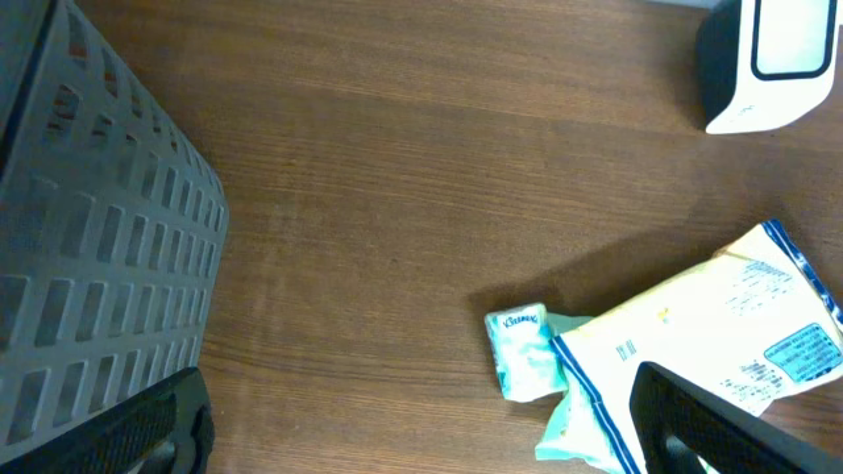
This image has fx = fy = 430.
Distance from the fingertips to the grey perforated plastic bin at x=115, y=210: 19.3 cm.
